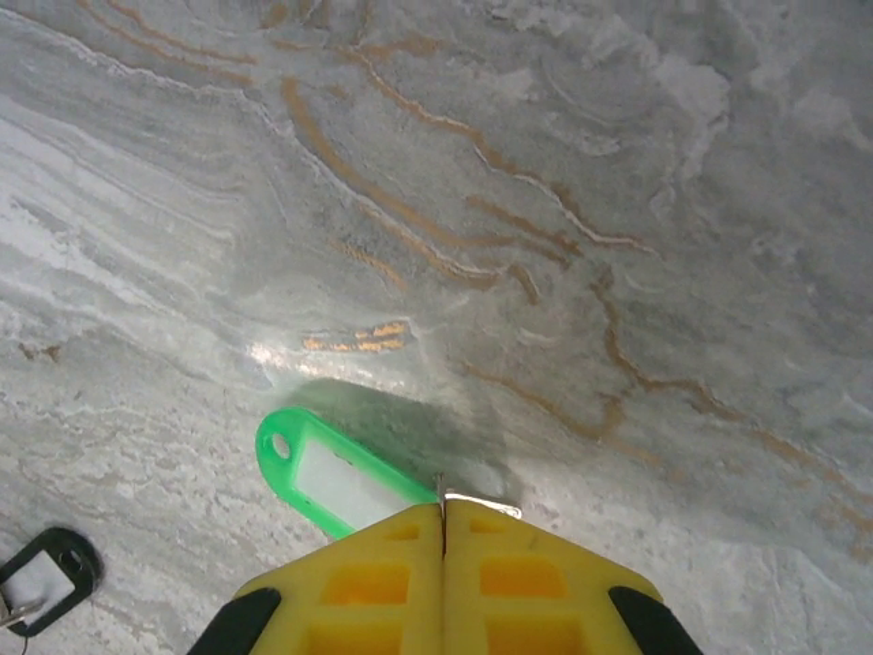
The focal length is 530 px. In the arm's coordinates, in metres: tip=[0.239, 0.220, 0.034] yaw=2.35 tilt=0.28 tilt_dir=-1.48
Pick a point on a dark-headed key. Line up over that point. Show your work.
Dark-headed key: pixel (34, 580)
Where the gripper would land: (464, 470)
Gap right in the picture ≈ -0.123 m
Gap up in the picture ≈ -0.048 m
Picture right, in the arm's axes = (cos(yaw), sin(yaw)) = (cos(2.35), sin(2.35)) = (-0.703, 0.711)
Picture up, in the arm's axes = (-sin(yaw), cos(yaw)) = (-0.711, -0.703)
Move = gap right × picture right + gap up × picture up = -0.123 × (-0.703, 0.711) + (-0.048) × (-0.711, -0.703) = (0.121, -0.054) m
Goal = tip + move = (0.239, 0.220) + (0.121, -0.054) = (0.360, 0.166) m
Length of the move = √(0.121² + (-0.054)²) = 0.133 m
Lined up before the move (within 0.02 m)? 0.133 ≥ 0.02, so no
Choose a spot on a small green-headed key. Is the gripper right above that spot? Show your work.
Small green-headed key: pixel (334, 472)
Where the gripper would land: (464, 470)
Gap right in the picture ≈ -0.025 m
Gap up in the picture ≈ 0.002 m
Picture right, in the arm's axes = (cos(yaw), sin(yaw)) = (cos(2.35), sin(2.35)) = (-0.703, 0.711)
Picture up, in the arm's axes = (-sin(yaw), cos(yaw)) = (-0.711, -0.703)
Move = gap right × picture right + gap up × picture up = -0.025 × (-0.703, 0.711) + 0.002 × (-0.711, -0.703) = (0.016, -0.019) m
Goal = tip + move = (0.239, 0.220) + (0.016, -0.019) = (0.255, 0.201) m
Length of the move = √(0.016² + (-0.019)²) = 0.025 m
Lined up (within 0.02 m)? 0.025 ≥ 0.02, so no
